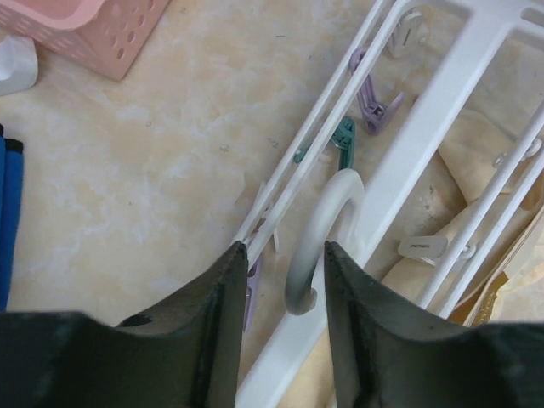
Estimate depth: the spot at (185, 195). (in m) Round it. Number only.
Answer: 0.28
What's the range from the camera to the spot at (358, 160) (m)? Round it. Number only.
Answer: 0.29
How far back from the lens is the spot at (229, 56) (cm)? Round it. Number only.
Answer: 30
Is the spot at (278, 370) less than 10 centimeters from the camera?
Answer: No.
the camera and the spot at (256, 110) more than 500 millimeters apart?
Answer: No.
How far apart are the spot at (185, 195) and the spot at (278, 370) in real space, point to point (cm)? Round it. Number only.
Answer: 14
